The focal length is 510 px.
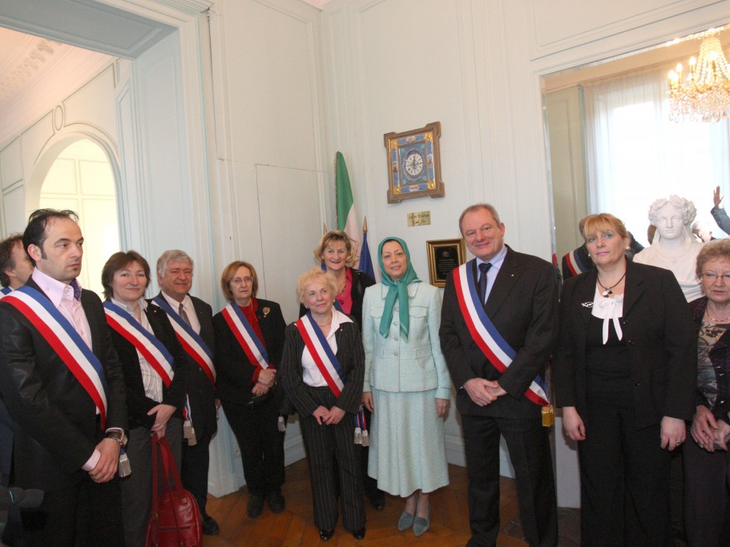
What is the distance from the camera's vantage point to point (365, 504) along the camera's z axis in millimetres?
2679

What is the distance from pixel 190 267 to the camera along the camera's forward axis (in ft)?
8.38

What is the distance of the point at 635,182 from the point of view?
247 centimetres

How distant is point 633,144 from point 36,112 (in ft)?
18.8

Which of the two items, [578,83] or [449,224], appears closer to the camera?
[578,83]

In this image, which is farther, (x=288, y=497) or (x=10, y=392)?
(x=288, y=497)

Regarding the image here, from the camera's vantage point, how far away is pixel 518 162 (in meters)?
2.88

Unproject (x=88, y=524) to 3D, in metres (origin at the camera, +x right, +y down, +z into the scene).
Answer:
(-0.93, 0.85, 1.69)

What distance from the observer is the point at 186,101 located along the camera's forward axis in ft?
9.70

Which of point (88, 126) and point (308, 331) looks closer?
point (308, 331)

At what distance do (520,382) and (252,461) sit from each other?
1511 millimetres

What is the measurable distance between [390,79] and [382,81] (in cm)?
7

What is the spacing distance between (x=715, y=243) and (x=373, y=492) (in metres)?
1.94

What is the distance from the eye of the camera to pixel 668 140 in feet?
7.84

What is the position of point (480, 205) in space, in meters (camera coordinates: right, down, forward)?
(0.48, -0.29, 2.14)

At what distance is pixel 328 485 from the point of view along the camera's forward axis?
2.37m

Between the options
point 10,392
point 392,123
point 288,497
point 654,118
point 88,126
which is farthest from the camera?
point 88,126

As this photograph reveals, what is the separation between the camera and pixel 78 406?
5.39ft

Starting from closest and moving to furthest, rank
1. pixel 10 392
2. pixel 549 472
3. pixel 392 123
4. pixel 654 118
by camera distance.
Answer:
pixel 10 392 < pixel 549 472 < pixel 654 118 < pixel 392 123

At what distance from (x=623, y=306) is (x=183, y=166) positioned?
245 cm

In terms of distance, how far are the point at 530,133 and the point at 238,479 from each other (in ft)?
8.61

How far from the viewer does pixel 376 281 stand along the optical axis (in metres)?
3.68

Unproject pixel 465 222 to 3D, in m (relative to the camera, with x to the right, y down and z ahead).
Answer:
(0.42, -0.21, 2.12)
